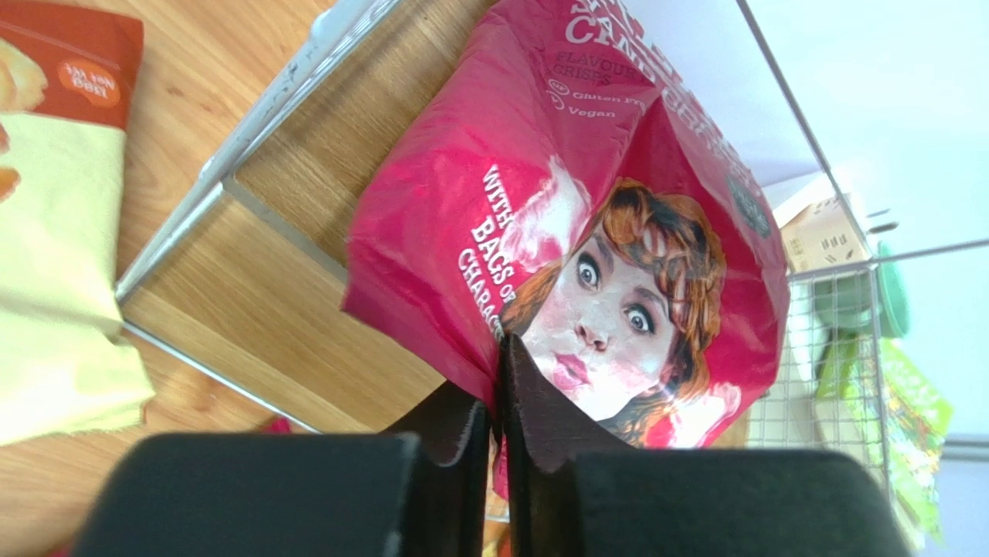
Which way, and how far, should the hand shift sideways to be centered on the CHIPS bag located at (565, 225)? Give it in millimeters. Approximately 19 mm to the right.
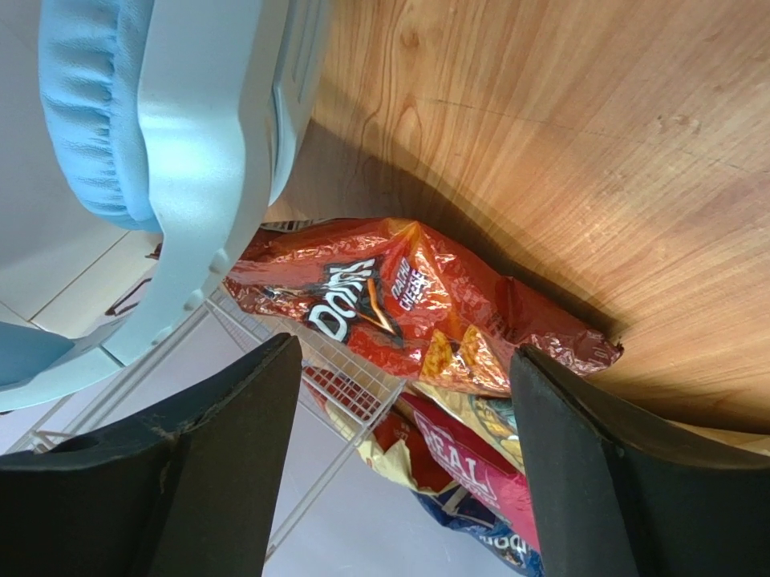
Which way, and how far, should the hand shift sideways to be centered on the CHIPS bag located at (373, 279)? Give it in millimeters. Approximately 17 mm to the left.
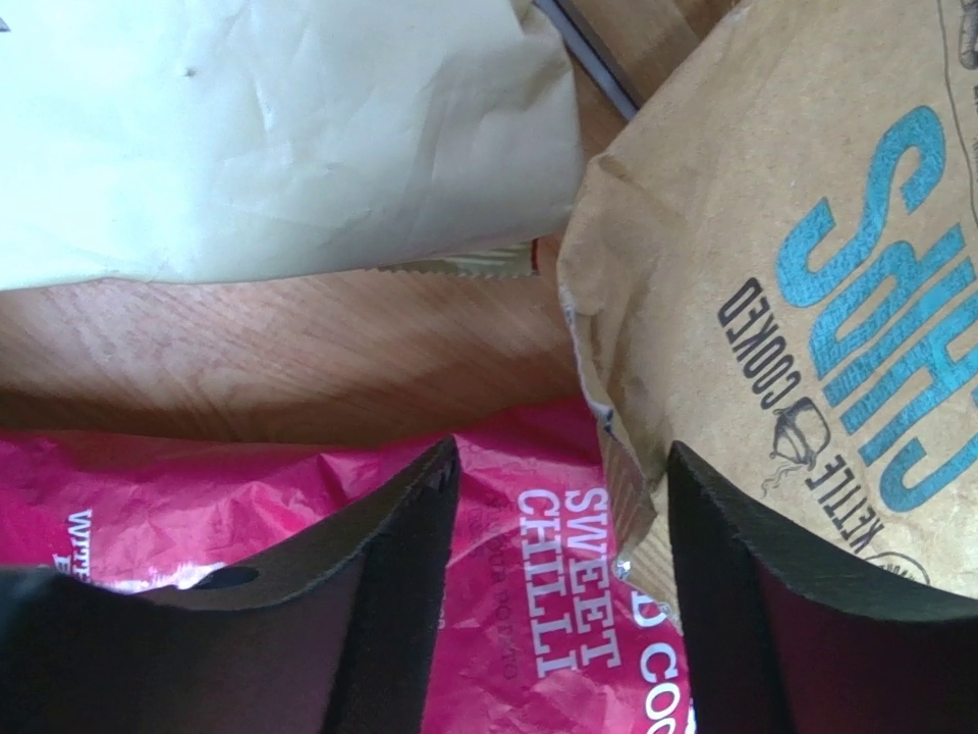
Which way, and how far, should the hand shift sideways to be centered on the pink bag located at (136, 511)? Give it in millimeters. Approximately 92 mm to the left.
